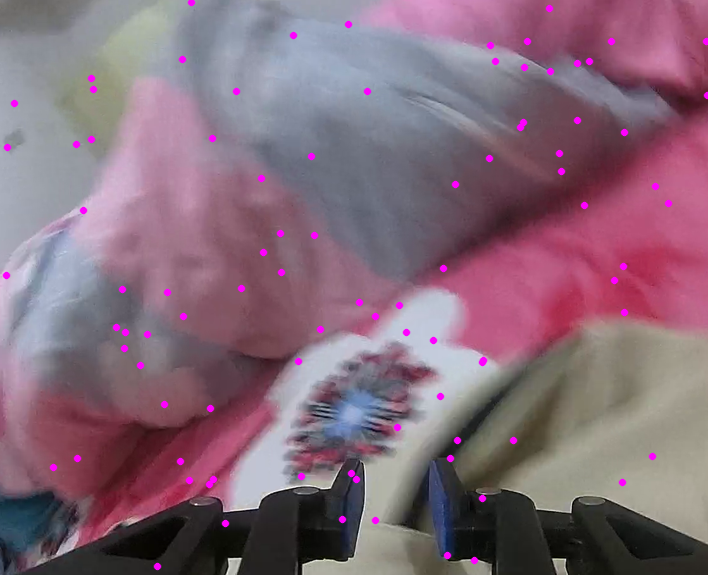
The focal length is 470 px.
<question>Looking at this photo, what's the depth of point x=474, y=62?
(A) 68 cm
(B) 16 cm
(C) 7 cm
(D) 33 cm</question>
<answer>(D)</answer>
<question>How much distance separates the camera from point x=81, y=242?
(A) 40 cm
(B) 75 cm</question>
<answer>(A)</answer>
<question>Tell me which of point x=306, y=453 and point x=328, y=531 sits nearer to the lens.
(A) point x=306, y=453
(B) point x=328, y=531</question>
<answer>(B)</answer>
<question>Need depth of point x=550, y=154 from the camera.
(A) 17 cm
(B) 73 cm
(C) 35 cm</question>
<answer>(C)</answer>
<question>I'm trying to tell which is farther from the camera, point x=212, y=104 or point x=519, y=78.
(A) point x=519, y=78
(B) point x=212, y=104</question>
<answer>(B)</answer>
